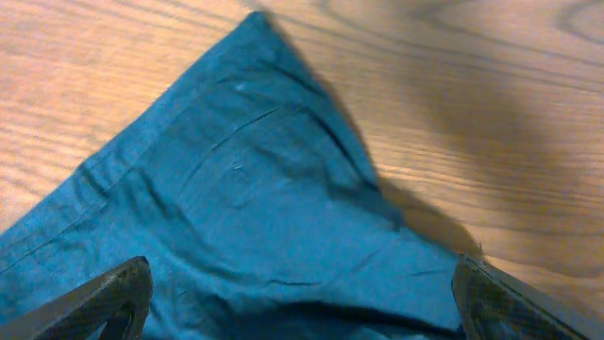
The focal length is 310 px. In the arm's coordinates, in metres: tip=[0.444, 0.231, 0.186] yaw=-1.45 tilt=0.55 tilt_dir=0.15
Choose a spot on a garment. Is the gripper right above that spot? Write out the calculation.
Garment: at (227, 190)
Going straight down, the gripper lands at: (302, 235)
Gap right in the image ≈ -0.061 m
Gap up in the image ≈ 0.036 m
Image right, in the arm's axes = (cos(yaw), sin(yaw)) = (cos(-1.45), sin(-1.45)) = (0.121, -0.993)
Image up, in the arm's axes = (-sin(yaw), cos(yaw)) = (0.993, 0.121)
Move = gap right * image right + gap up * image up = -0.061 * (0.121, -0.993) + 0.036 * (0.993, 0.121) = (0.028, 0.065) m
Target = tip + move = (0.444, 0.231) + (0.028, 0.065) = (0.472, 0.296) m
Length of the move = sqrt(0.028^2 + 0.065^2) = 0.071 m
Lined up (within 0.02 m)? 0.071 >= 0.02, so no
